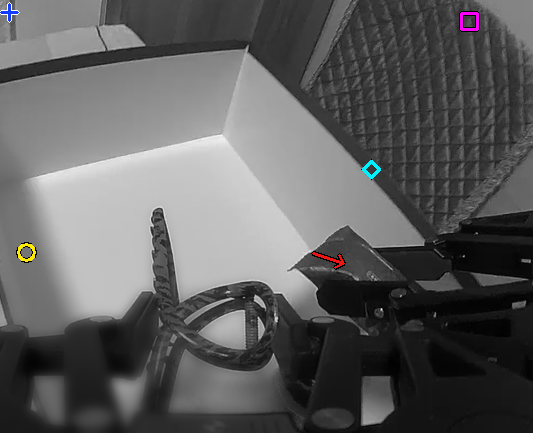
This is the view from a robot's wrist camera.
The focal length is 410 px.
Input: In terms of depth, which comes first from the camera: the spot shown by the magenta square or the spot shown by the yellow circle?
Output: the spot shown by the yellow circle
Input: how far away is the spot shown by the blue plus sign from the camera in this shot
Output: 105.1 centimetres
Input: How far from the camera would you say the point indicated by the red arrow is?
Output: 21.0 centimetres
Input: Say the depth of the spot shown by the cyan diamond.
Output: 28.9 centimetres
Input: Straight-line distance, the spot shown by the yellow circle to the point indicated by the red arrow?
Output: 23.2 centimetres
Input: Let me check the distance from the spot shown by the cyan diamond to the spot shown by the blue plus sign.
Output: 136.3 centimetres
